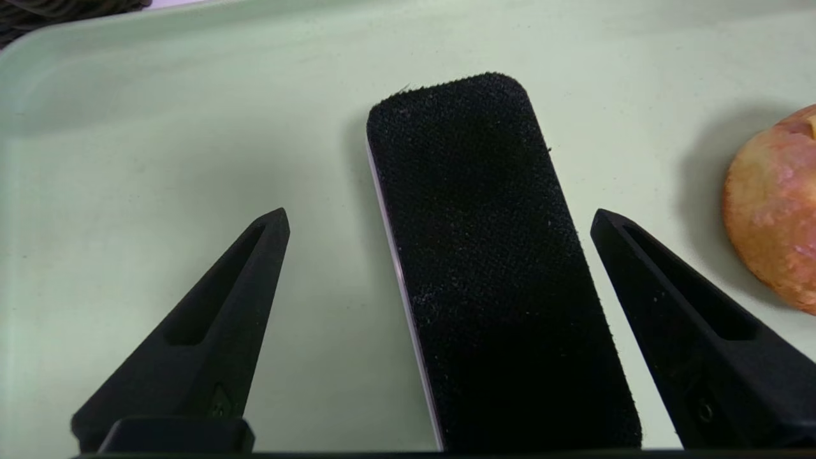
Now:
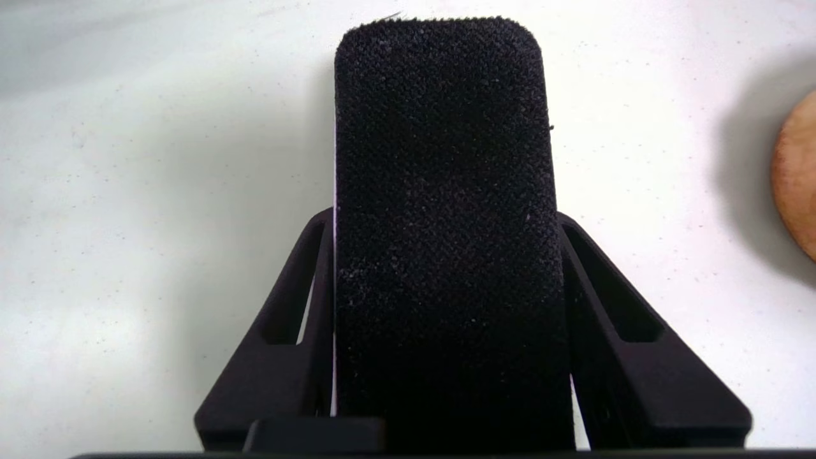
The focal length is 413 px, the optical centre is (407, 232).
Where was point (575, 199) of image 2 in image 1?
hidden
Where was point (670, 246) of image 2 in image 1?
hidden
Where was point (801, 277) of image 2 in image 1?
[746, 290]
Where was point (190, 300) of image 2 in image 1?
hidden
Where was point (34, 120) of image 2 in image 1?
[102, 148]
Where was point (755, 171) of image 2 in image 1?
[709, 202]
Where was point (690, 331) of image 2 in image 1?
hidden
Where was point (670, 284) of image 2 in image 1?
hidden
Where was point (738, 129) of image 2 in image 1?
[695, 166]
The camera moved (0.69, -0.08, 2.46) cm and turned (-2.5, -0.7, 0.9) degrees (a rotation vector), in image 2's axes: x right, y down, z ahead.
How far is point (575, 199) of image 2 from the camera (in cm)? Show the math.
Same point in image 1: hidden, so can't triangulate
Depth: about 13.1 cm
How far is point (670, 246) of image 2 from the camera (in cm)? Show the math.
Same point in image 1: hidden, so can't triangulate
Depth: about 12.7 cm
